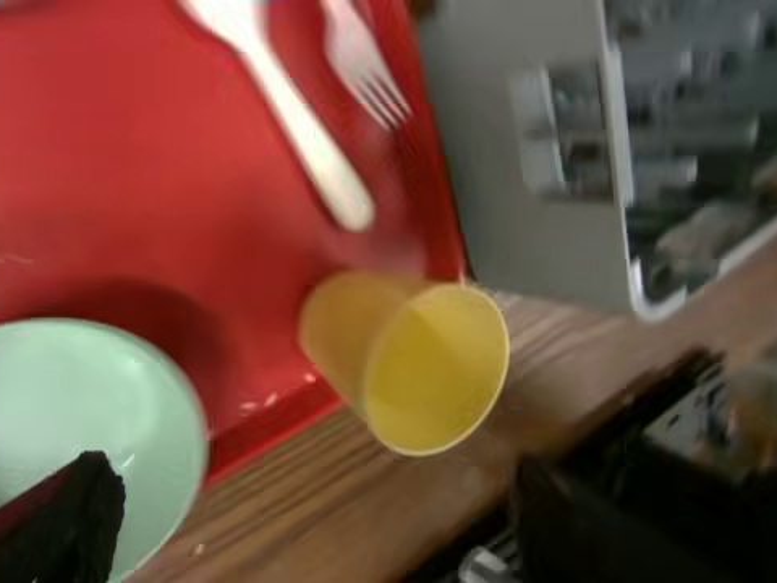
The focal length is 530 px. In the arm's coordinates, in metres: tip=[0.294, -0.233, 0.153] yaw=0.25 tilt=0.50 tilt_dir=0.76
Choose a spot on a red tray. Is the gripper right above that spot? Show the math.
Red tray: at (50, 172)
Spot straight below the gripper: (159, 295)
Gap right in the image ≈ -0.041 m
Gap up in the image ≈ 0.055 m
Image right, in the arm's axes = (cos(yaw), sin(yaw)) = (cos(0.25), sin(0.25)) = (0.969, 0.247)
Image up, in the arm's axes = (-sin(yaw), cos(yaw)) = (-0.247, 0.969)
Move = gap right × image right + gap up × image up = -0.041 × (0.969, 0.247) + 0.055 × (-0.247, 0.969) = (-0.053, 0.043) m
New position = tip + move = (0.294, -0.233) + (-0.053, 0.043) = (0.241, -0.190) m
Length of the move = √((-0.053)² + 0.043²) = 0.068 m
Lined up (within 0.02 m)? 0.068 ≥ 0.02, so no
